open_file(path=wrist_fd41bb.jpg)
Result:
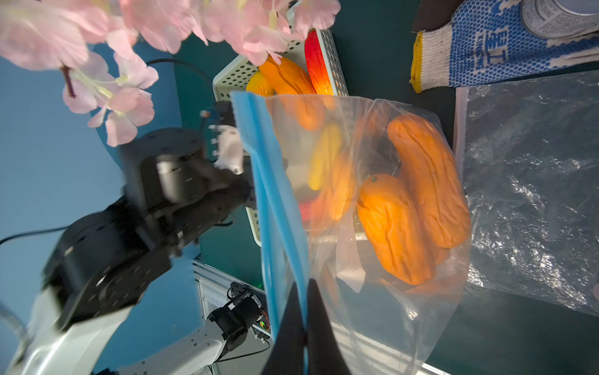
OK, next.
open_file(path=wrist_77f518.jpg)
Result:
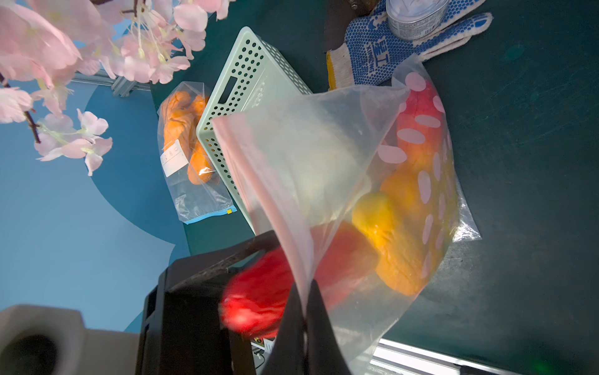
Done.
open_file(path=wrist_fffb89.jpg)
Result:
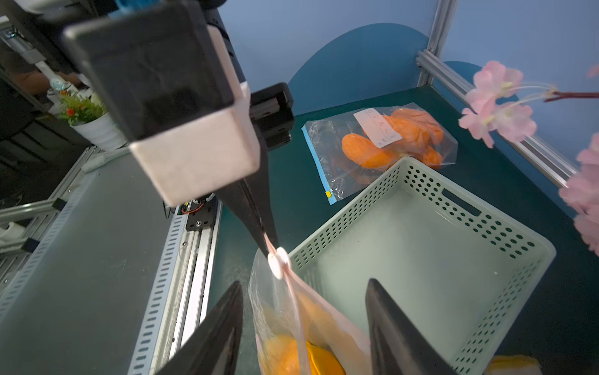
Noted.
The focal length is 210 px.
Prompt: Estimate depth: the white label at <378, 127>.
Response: 50.9 cm.

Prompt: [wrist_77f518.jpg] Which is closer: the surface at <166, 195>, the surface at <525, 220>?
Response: The surface at <525, 220>.

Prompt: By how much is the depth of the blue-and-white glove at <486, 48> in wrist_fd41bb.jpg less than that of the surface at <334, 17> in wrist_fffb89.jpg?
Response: 34.9 cm.

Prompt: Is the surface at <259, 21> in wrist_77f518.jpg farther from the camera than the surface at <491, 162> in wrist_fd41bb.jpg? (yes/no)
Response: Yes.

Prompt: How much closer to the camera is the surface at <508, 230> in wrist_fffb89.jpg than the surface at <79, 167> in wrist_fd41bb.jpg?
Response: 17.0 cm.

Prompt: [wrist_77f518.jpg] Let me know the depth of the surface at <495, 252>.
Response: 28.9 cm.

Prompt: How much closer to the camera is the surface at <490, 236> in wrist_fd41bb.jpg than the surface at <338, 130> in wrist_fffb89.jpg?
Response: 26.3 cm.

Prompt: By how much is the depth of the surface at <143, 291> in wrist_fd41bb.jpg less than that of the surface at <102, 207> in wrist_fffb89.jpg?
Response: 41.6 cm.

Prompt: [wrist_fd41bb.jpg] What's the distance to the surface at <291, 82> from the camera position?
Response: 34.9 cm.

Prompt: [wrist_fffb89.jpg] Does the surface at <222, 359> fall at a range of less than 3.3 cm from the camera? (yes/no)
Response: No.

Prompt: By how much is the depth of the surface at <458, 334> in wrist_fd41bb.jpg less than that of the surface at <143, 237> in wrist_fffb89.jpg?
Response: 21.0 cm.

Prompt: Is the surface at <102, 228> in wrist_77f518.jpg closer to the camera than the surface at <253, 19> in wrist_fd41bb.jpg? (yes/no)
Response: No.

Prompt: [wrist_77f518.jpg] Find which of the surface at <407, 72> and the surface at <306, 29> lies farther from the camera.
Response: The surface at <306, 29>.

